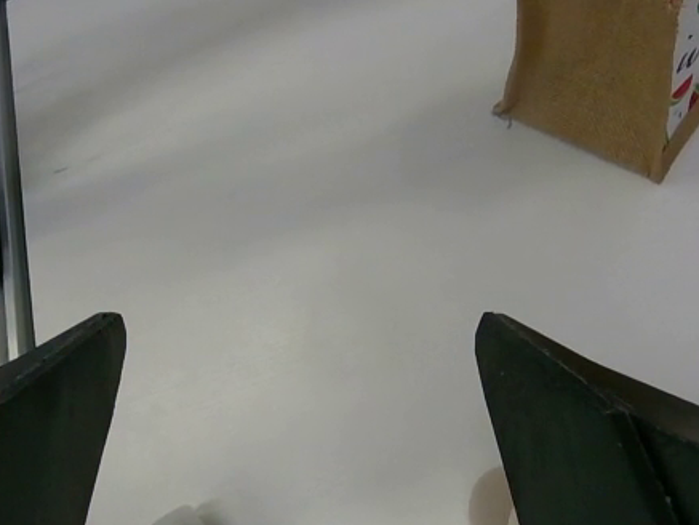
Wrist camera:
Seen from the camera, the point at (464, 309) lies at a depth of 457 mm.
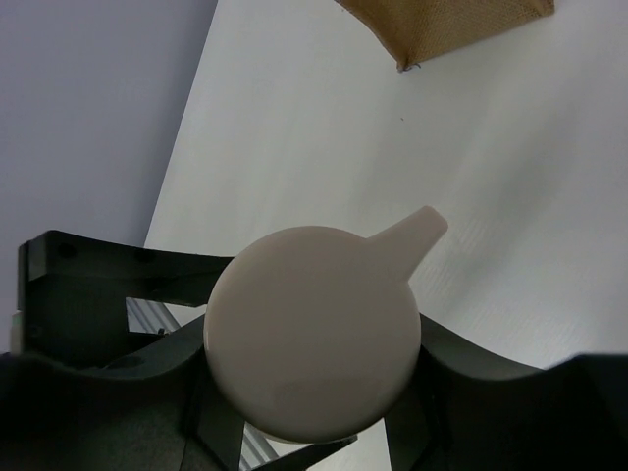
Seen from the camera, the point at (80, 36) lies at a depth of 534 mm.
